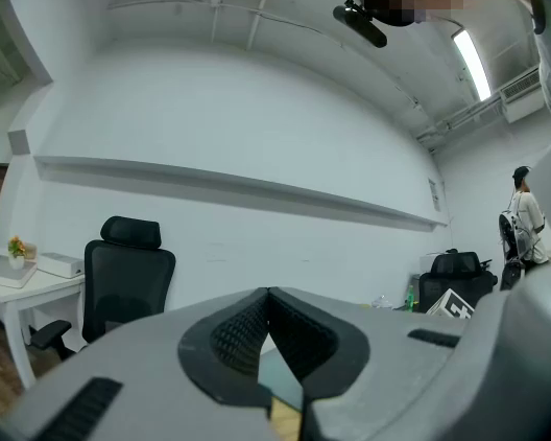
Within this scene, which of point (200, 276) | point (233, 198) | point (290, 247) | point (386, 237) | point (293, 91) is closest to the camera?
point (200, 276)

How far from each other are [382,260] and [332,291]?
753 mm

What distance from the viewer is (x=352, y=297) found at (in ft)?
4.30

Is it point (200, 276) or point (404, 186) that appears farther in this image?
point (404, 186)

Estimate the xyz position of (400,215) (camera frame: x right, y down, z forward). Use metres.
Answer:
(1.563, -0.038, 1.711)

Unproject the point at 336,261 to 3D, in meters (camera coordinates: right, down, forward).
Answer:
(0.520, 0.354, 1.295)

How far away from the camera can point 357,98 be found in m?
1.71

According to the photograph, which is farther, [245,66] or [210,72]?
[245,66]

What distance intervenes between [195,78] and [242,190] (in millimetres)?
1063

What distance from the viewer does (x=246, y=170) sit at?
0.97 meters

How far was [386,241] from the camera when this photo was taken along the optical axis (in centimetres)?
160.1

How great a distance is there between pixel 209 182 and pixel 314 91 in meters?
1.49

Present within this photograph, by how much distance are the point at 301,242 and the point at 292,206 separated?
290 mm

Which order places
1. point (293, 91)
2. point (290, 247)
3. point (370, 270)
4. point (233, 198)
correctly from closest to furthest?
point (233, 198)
point (290, 247)
point (293, 91)
point (370, 270)

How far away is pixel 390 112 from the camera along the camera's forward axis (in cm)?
194.0

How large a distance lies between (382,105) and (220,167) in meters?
2.66

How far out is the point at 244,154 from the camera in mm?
979

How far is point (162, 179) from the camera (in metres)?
0.90

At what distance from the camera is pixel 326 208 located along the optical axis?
4.409 ft

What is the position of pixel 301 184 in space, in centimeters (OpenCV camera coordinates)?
(18.4, -25.6, 109.9)

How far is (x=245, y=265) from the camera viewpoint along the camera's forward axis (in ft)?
3.36

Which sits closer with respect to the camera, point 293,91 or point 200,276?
point 200,276

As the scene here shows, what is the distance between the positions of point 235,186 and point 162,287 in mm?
800
